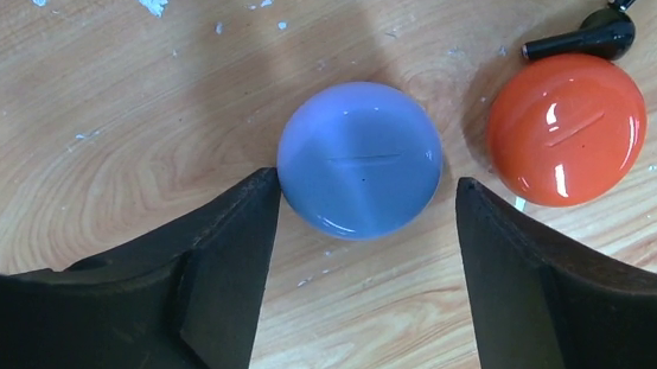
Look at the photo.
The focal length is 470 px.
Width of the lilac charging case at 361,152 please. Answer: About 4.8 cm.
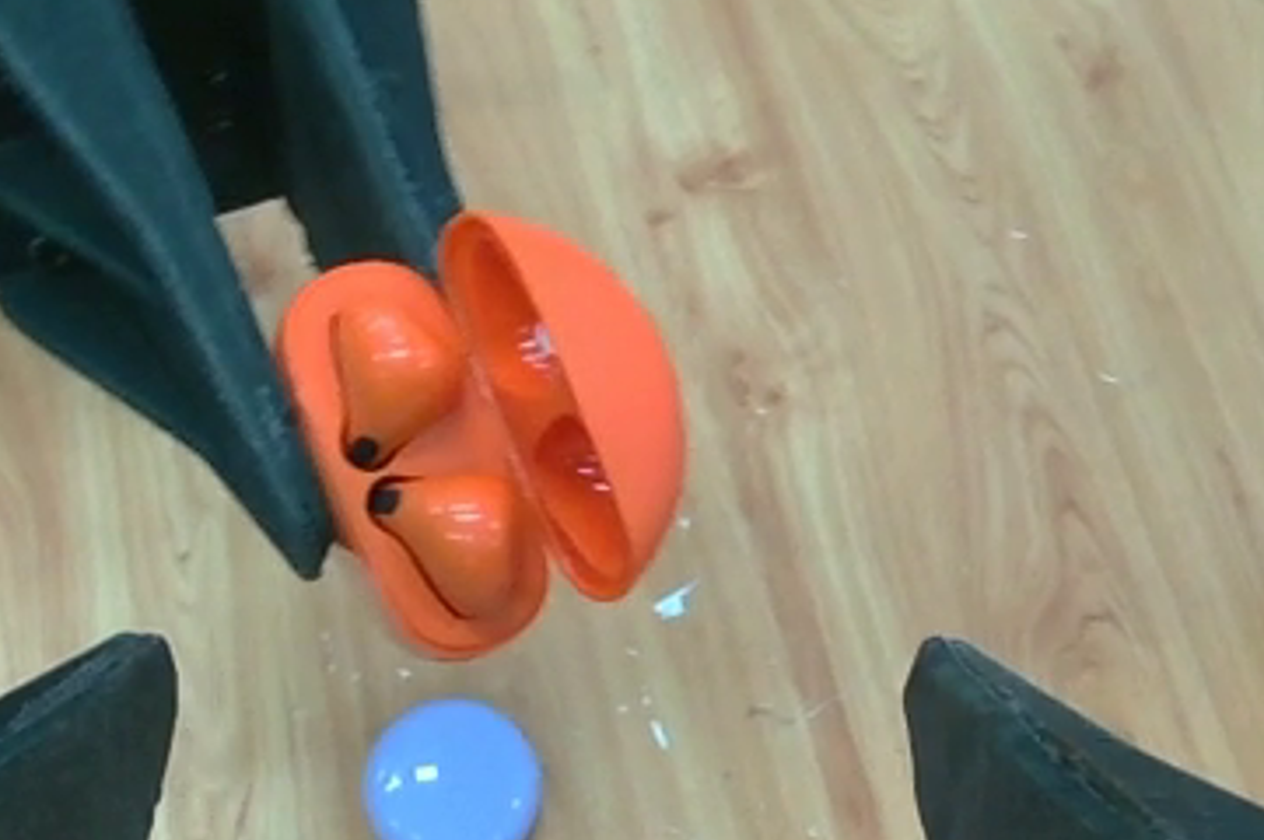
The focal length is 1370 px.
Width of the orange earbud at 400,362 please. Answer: About 1.4 cm.
